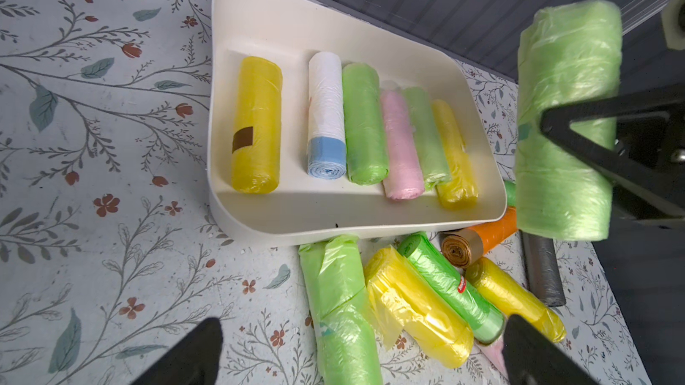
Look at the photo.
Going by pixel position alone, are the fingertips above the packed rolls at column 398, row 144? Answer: No.
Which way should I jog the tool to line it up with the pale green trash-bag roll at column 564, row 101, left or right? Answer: Going by the photo, right.
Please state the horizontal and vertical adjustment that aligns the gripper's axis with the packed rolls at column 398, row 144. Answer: The in-plane displacement from the gripper axis to the packed rolls at column 398, row 144 amounts to 49 millimetres right and 47 millimetres down.
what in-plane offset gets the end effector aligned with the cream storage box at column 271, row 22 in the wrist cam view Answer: 106 millimetres left and 82 millimetres up, then it's aligned.
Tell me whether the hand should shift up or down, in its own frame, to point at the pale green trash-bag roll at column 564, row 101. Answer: To aim directly at the pale green trash-bag roll at column 564, row 101, the end effector must shift, in its own frame, up.
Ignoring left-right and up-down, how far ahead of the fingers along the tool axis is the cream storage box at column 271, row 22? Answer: 316 millimetres in the pointing direction.
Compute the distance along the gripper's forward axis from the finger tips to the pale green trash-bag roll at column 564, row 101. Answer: 106 millimetres ahead.
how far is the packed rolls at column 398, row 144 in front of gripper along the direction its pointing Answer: About 272 millimetres, forward only.
